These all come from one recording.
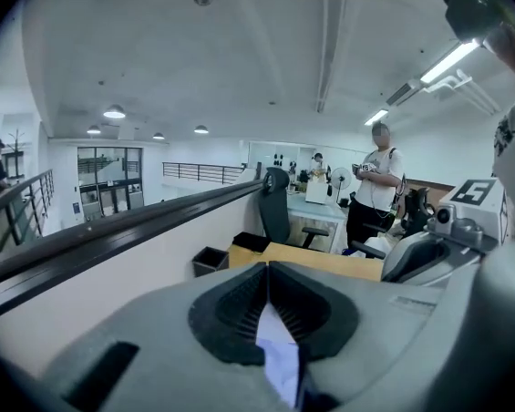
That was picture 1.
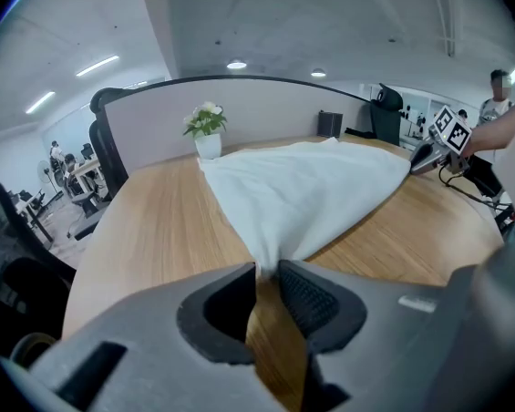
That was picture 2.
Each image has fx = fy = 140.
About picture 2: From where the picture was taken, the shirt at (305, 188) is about 0.18 m away.
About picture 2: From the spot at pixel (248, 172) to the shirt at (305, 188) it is 0.10 m.
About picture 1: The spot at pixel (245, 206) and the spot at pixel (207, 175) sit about 5.81 m from each other.
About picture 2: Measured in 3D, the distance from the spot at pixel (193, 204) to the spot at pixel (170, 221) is 0.04 m.
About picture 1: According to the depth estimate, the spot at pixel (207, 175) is 5.97 m from the camera.
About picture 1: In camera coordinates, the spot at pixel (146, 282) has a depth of 0.26 m.
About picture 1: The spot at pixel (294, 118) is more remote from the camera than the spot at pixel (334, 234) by 3.06 m.
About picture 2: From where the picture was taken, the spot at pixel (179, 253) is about 0.13 m away.
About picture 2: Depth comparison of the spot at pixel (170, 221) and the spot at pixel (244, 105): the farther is the spot at pixel (244, 105).
